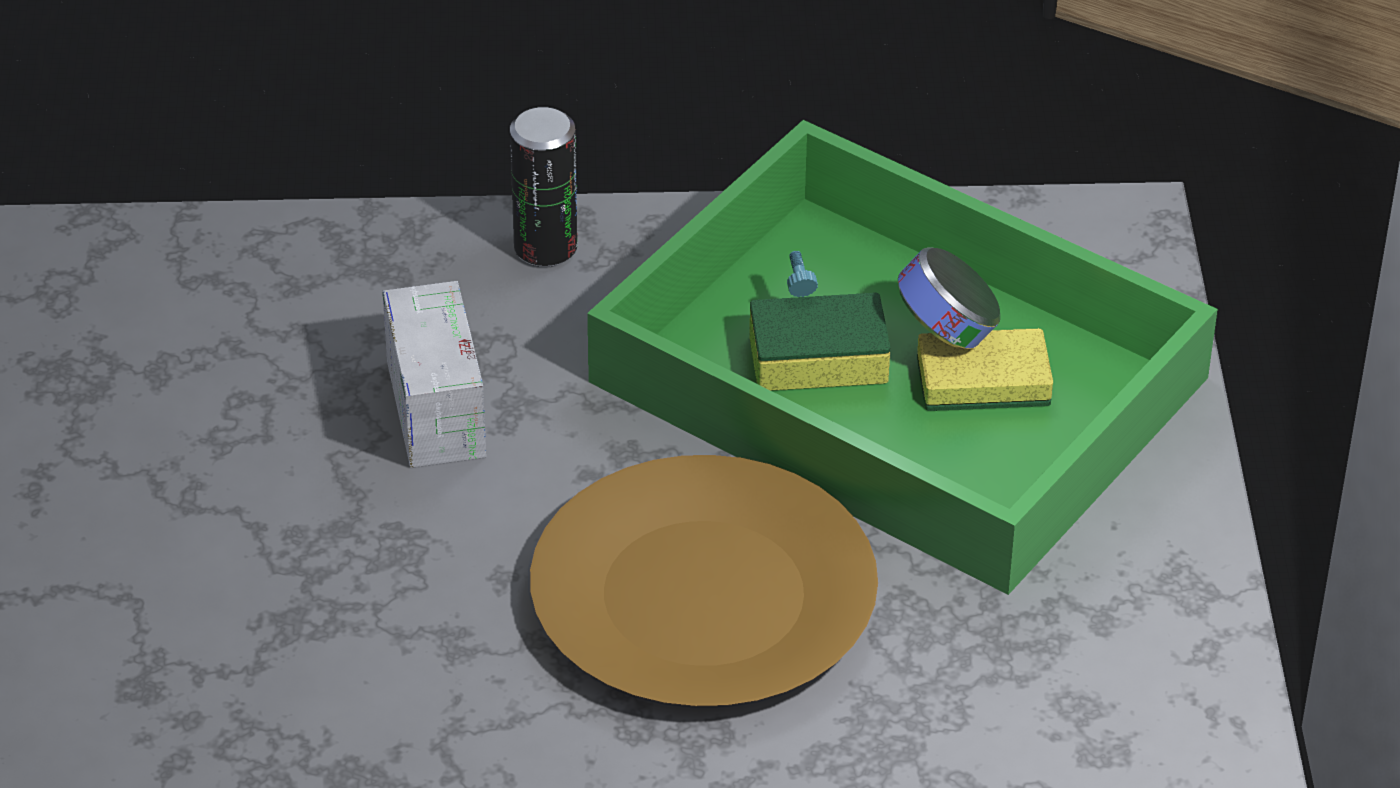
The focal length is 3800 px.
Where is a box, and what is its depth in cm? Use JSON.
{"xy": [434, 374], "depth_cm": 294.9}
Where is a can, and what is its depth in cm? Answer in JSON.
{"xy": [949, 298], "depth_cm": 299.3}
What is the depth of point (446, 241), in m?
3.18
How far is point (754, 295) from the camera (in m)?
3.13
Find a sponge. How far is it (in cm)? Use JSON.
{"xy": [986, 372], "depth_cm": 302.8}
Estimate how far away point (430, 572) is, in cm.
290.3
